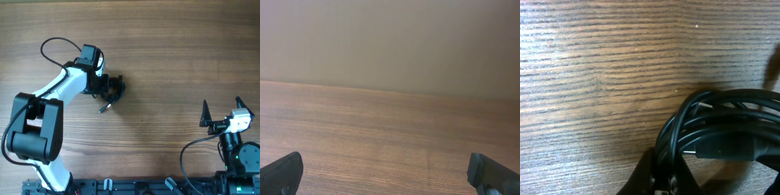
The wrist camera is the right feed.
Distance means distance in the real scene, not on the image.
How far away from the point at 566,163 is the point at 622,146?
0.099ft

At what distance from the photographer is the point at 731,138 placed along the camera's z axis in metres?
0.082

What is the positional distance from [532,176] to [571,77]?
0.057m

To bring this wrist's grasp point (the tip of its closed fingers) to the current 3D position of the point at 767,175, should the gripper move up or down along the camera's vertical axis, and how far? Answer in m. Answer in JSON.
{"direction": "down", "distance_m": 0.018}

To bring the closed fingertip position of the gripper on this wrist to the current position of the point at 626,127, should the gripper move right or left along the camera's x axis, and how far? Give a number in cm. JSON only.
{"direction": "left", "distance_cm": 1.9}

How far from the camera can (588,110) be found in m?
0.089

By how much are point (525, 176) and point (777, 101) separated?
13.1 cm

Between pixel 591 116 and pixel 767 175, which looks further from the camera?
pixel 767 175

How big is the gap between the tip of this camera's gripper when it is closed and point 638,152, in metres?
0.014

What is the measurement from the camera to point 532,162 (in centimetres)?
9.3

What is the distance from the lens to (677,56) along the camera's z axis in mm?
86

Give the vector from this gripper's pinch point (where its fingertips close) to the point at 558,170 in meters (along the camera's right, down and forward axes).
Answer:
(-0.054, 0.004, 0.000)

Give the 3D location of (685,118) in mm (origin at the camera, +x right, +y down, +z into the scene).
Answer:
(17, 10, 84)

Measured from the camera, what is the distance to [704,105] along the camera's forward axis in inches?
3.36

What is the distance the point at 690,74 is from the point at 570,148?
7.2 cm

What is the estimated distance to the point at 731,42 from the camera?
3.39 inches

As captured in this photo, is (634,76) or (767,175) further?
(767,175)

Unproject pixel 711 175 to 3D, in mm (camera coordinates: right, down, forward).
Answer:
(39, 49, 106)

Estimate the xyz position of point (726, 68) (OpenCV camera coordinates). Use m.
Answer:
(0.040, -0.015, 0.089)

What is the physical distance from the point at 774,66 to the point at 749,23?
0.093ft

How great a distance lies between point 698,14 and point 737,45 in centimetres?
2.6

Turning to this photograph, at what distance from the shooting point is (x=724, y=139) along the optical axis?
0.270 ft

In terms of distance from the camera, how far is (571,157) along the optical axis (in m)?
0.094

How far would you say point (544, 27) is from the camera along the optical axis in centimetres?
7.8

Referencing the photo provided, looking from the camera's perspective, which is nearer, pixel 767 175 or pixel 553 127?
pixel 553 127
